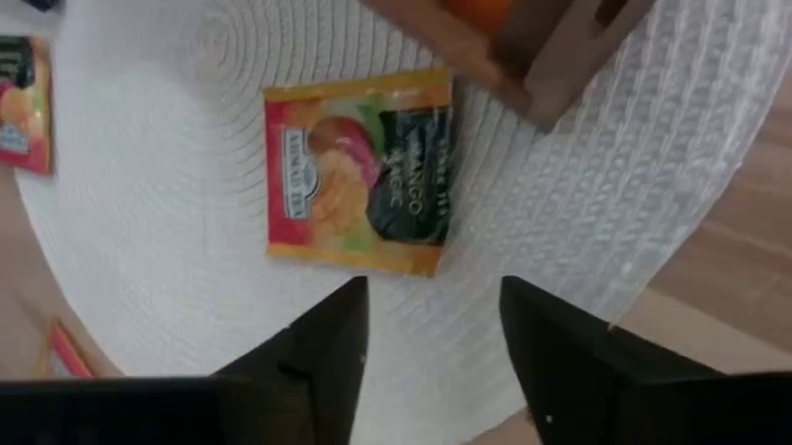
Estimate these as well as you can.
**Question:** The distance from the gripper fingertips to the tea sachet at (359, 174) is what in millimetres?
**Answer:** 53

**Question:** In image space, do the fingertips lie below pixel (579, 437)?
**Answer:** no

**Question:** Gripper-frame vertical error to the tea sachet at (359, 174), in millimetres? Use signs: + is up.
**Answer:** 23

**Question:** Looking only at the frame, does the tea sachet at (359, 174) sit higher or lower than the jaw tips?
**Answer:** higher

